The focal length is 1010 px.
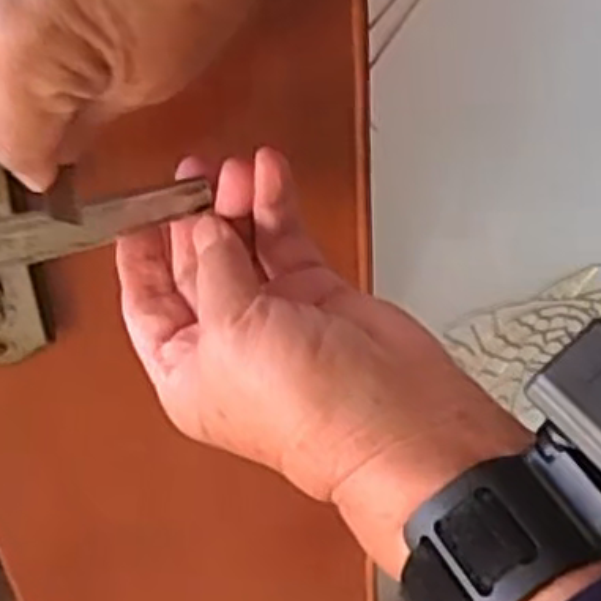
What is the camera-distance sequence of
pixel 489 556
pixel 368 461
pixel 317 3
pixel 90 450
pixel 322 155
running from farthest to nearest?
pixel 90 450
pixel 322 155
pixel 317 3
pixel 368 461
pixel 489 556

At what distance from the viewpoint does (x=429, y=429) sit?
11.74 inches

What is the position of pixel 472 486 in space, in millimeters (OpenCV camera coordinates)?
(46, 50, 277)

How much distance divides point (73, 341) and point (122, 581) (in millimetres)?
223

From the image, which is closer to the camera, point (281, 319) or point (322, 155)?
point (281, 319)

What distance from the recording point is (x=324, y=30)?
1.302 feet

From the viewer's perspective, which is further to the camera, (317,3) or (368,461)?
(317,3)

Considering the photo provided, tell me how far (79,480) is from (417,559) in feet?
0.956

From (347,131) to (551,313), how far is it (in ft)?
0.678

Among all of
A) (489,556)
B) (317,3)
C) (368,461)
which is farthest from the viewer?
(317,3)

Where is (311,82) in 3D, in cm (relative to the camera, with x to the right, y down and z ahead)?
(0.5, -9.0, 41.2)

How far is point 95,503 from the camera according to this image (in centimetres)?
55.1

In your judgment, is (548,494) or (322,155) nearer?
(548,494)

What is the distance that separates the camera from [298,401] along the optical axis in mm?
302

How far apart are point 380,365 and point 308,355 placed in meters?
0.023

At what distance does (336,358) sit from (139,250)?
0.356ft

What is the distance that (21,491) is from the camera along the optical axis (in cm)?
51.5

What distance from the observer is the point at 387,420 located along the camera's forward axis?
0.980 ft

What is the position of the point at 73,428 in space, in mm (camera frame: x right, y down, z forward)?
(-111, 62, 494)

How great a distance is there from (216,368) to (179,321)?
1.95 inches

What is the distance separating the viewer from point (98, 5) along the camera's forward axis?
0.862 ft

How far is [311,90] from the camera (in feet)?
1.360

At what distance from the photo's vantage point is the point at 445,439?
0.975 ft
